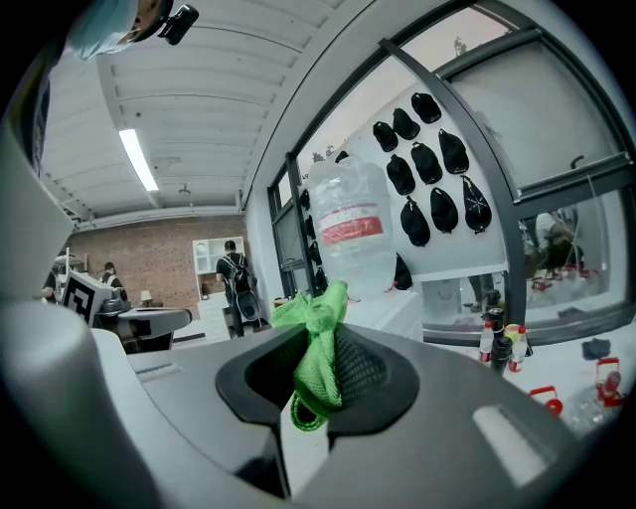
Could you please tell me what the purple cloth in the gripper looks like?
The cloth in the gripper is actually green, not purple, and it looks bunched up.
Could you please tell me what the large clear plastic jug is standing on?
A white surface.
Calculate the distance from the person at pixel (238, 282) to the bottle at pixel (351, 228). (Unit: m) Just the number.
2.337
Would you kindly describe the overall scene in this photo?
This is a wide-angle view of an indoor room with a white ribbed ceiling, a brick wall at the back and large dark-framed windows on the right. A gripper holding a green cloth is in the foreground, with a large clear plastic jug behind it and rows of black items hanging on a white panel. People are visible in the background, and bottles and red-handled items sit on a white surface to the right.
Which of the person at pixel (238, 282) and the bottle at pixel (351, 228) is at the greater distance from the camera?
person
